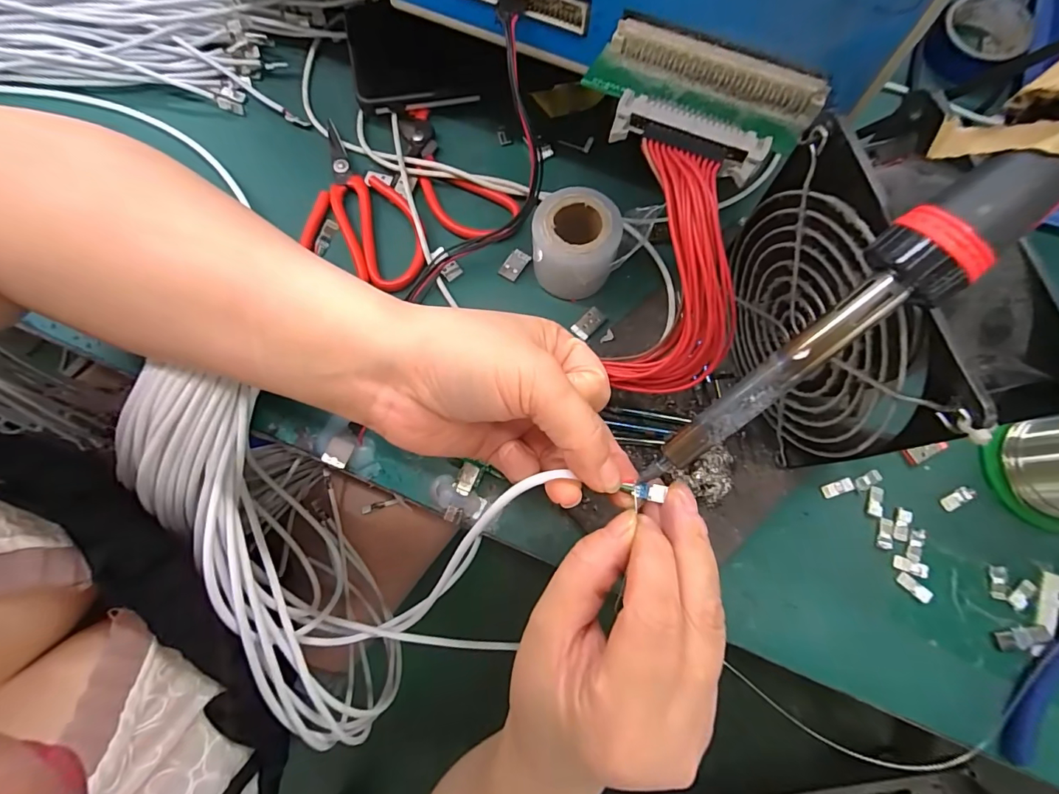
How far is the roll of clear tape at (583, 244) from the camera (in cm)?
25.6
